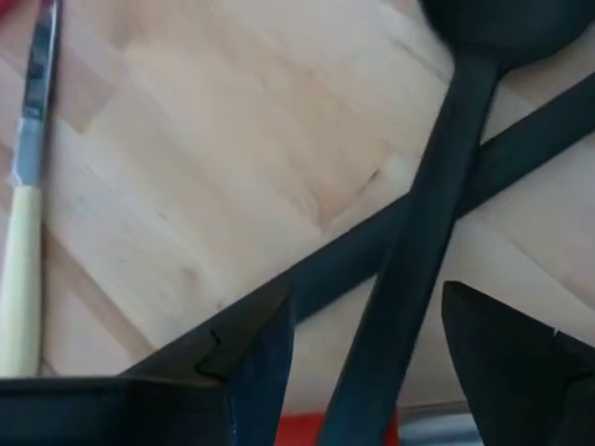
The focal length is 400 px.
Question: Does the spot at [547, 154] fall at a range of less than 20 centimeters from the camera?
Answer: yes

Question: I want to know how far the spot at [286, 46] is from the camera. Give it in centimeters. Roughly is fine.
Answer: 18 centimeters

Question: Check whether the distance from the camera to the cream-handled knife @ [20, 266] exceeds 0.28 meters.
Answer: no

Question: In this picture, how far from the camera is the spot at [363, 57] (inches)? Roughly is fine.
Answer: 6 inches

